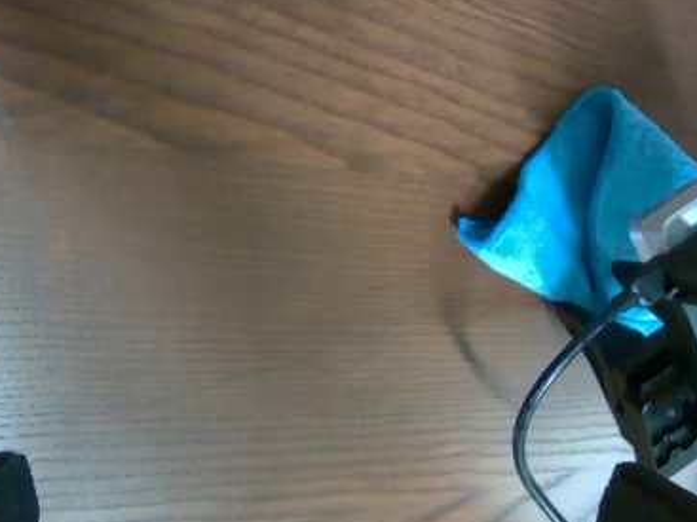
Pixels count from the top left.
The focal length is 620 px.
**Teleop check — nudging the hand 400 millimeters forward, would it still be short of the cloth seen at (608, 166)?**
no

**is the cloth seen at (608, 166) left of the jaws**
no

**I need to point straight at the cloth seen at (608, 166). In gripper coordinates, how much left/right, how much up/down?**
right: 169 millimeters / down: 28 millimeters

